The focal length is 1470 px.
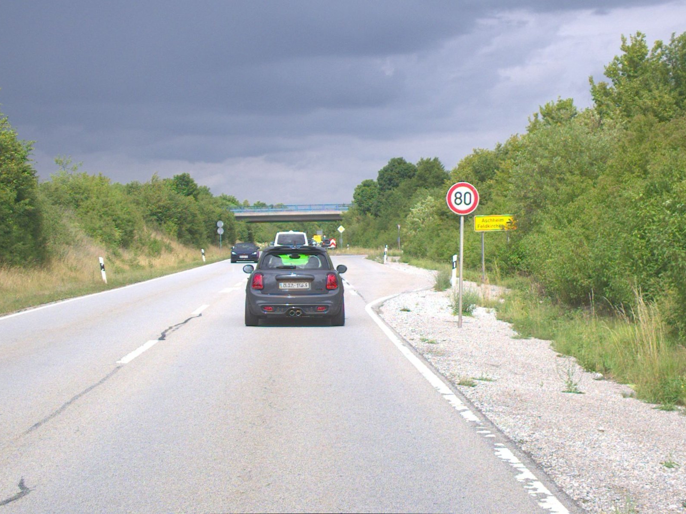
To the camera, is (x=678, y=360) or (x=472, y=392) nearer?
(x=472, y=392)

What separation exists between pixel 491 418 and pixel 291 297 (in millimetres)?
11938

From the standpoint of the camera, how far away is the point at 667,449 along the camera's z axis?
1133 cm

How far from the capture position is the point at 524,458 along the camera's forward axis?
398 inches

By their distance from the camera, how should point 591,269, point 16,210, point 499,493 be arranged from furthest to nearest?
point 16,210 > point 591,269 > point 499,493

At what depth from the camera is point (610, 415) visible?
14.0 metres

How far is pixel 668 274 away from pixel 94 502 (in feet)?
52.8

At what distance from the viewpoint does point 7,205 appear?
5078 centimetres

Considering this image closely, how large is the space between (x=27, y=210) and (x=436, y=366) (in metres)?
37.1

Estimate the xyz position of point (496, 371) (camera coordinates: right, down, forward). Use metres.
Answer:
(1.90, 1.41, 18.25)

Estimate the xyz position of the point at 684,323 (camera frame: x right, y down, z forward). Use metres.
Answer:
(4.62, 0.89, 19.93)

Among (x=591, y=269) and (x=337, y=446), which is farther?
(x=591, y=269)

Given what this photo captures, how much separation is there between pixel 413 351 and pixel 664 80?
31989mm

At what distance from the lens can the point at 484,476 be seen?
942 centimetres

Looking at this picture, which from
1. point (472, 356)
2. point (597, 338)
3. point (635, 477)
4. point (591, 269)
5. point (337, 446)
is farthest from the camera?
point (591, 269)

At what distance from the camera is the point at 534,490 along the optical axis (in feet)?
29.3

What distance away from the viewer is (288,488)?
8.95 m

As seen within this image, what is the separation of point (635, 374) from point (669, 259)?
4944mm

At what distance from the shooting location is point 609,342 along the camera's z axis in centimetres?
2173

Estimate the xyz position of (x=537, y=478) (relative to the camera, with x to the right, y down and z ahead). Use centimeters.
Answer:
(124, 140, 938)

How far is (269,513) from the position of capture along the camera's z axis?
8.20m

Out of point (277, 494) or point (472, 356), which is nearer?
point (277, 494)

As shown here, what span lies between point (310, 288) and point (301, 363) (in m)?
6.36
